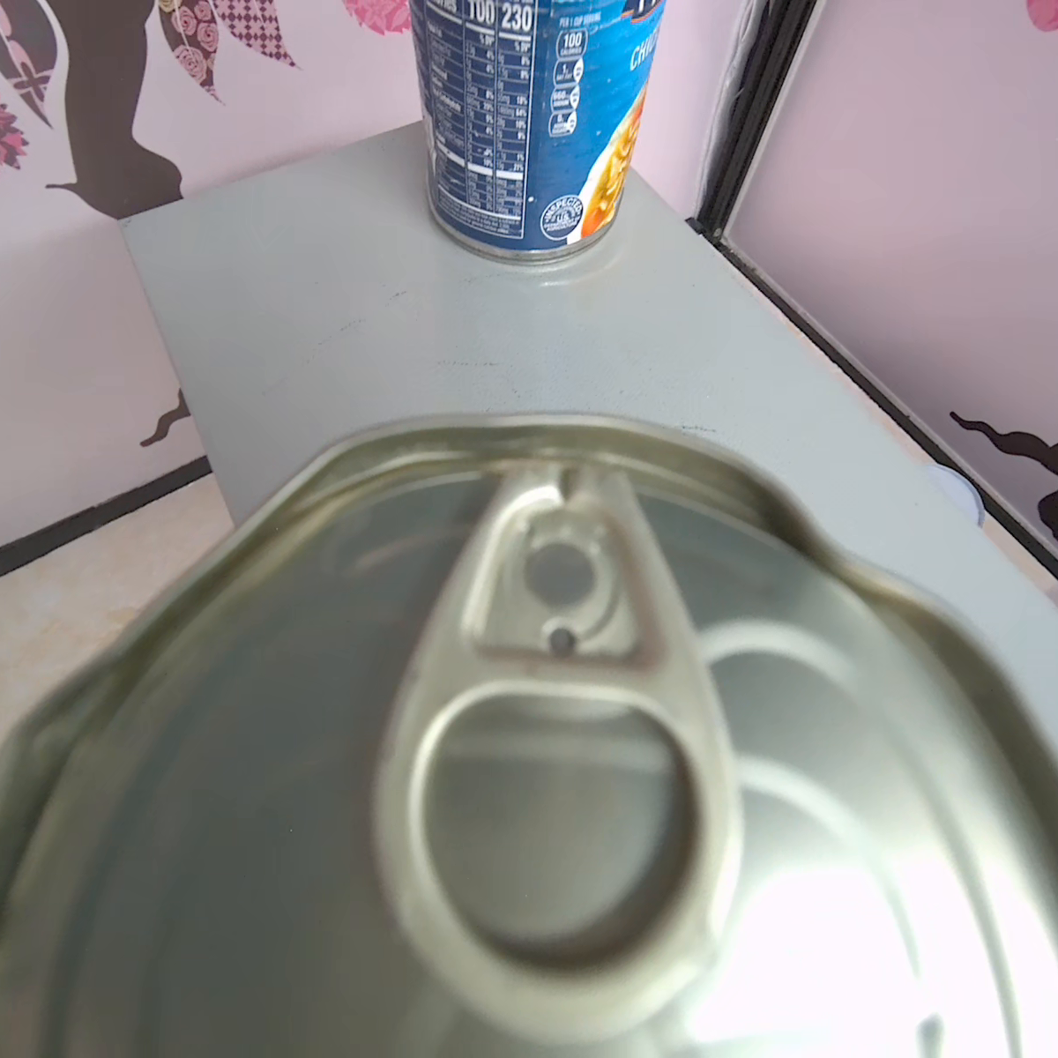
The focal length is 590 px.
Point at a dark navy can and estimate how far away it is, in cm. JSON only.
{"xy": [534, 71], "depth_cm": 17.4}
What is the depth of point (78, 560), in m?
0.546
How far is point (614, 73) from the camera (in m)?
0.181
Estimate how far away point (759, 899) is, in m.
0.141
